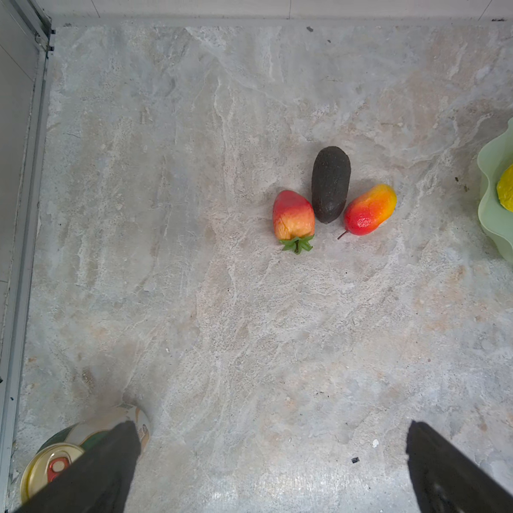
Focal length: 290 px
Q1. what sideways move puts the gripper in line with the dark oval fruit? [millimetres] Tell me briefly.
A1. Something like 77 mm right.

Q2. How far ahead of your fingertips is the dark oval fruit, counting only the way the gripper faces? [millimetres] Answer in a sentence.
A2. I'd say 318 mm.

Q3. in gripper-cam coordinates, is the dark oval fruit an up move or a down move? Tell me briefly.
A3. Up in the wrist-cam view.

